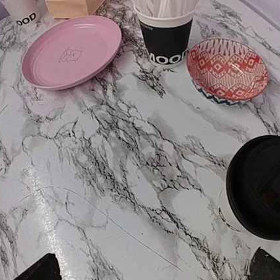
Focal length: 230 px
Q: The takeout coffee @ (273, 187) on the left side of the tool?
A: No
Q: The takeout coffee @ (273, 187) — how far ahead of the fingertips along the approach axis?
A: 63 mm forward.
